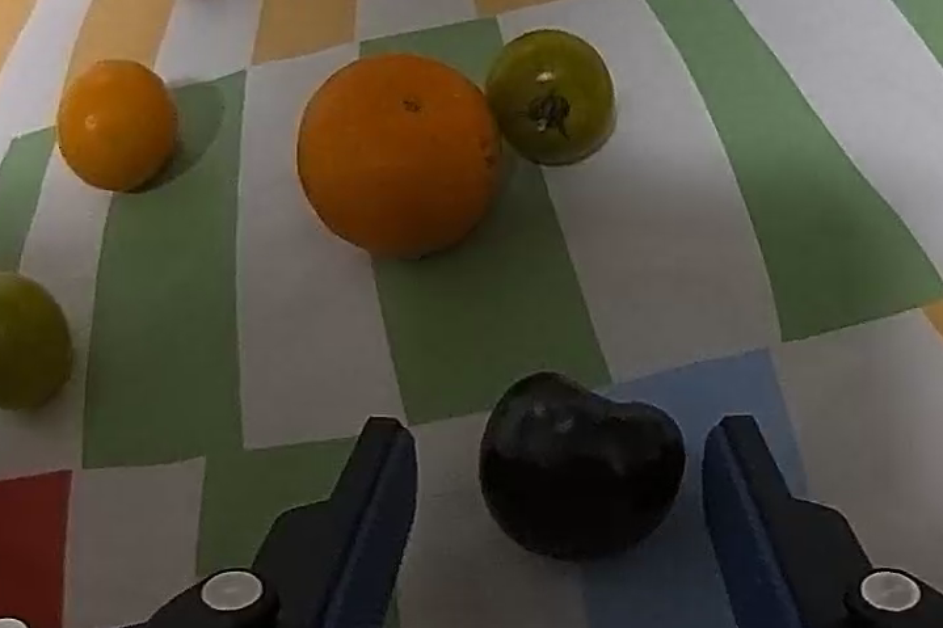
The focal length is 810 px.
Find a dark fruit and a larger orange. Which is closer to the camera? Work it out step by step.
Dark fruit: at (580, 475), depth ≈ 10.9 cm
Larger orange: at (398, 138), depth ≈ 14.5 cm
Compare the depths: 10.9 < 14.5
Closer: dark fruit
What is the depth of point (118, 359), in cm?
15.4
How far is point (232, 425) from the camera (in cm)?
14.3
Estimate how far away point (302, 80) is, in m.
0.205
